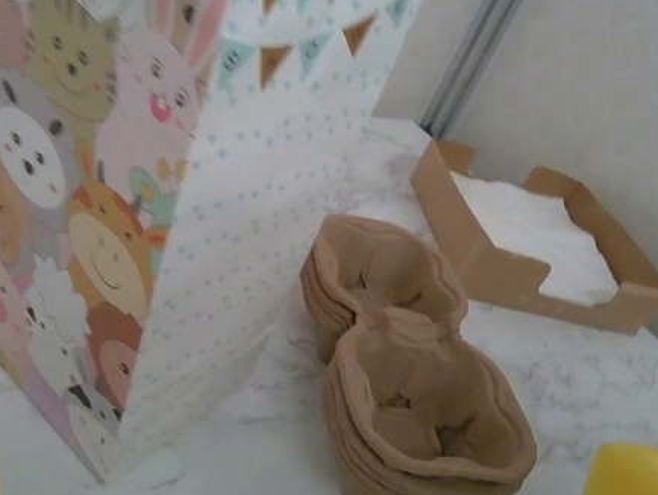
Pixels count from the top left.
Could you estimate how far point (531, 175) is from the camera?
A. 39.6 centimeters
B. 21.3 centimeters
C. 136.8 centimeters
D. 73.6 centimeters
D
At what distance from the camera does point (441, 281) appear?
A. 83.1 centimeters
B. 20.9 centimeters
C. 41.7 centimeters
C
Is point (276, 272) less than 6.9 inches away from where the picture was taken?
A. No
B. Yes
A
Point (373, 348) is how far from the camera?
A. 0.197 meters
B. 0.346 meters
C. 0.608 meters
B
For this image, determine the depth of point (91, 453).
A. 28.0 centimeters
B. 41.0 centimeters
A
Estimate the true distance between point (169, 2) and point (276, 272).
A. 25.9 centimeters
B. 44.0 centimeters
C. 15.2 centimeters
C
